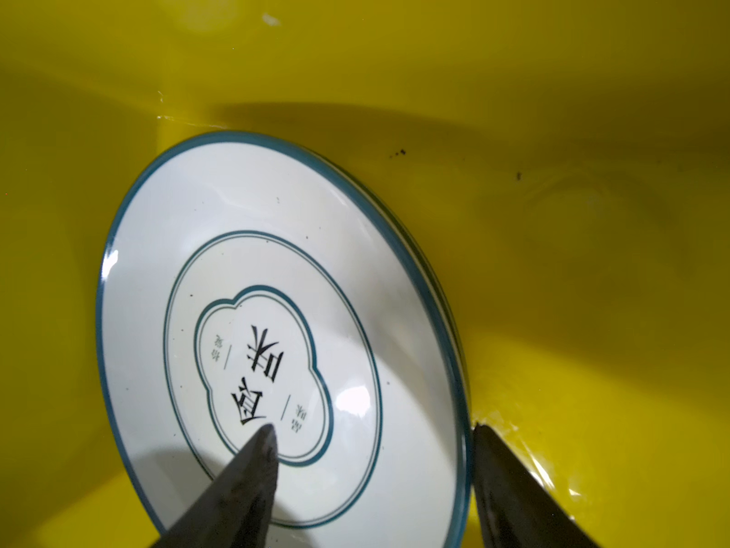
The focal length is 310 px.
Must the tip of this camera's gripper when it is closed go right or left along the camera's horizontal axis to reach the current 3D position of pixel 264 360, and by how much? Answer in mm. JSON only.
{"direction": "left", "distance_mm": 49}

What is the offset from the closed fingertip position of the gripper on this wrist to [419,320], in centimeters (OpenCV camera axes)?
(1.5, -3.4, 0.4)

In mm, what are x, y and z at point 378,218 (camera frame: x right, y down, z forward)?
(4, -17, 100)

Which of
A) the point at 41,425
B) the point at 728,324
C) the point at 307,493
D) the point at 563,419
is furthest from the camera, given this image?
the point at 41,425

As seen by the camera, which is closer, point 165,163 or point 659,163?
point 659,163

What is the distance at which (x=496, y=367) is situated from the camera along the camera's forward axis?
12.5 cm

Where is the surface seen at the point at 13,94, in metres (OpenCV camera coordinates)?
(-0.140, -0.067, 0.126)

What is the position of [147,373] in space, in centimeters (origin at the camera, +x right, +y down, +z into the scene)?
(-12.0, 5.2, 17.6)

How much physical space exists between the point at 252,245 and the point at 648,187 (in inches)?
5.85

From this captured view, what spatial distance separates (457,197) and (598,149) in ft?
0.156

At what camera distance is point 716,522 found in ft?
0.334

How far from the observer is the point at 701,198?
0.091 m

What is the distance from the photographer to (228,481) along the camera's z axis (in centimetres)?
7.3

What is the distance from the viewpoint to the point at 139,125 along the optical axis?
16.7cm

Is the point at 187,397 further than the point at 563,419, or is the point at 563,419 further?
the point at 187,397

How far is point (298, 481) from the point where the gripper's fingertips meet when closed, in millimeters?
74

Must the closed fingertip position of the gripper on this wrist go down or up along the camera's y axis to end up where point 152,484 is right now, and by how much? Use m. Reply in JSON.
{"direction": "down", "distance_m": 0.058}

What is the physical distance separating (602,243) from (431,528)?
0.367ft

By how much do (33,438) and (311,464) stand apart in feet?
0.481

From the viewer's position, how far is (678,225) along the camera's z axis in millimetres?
95

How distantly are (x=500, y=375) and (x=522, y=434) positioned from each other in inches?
0.94

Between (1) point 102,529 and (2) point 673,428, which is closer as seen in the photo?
(2) point 673,428

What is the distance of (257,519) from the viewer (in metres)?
0.083

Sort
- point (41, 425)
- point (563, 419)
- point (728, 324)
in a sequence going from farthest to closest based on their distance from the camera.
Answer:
point (41, 425)
point (563, 419)
point (728, 324)

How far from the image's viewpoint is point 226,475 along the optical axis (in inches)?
2.96

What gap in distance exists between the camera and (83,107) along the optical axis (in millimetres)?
145

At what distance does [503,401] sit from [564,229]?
68 millimetres
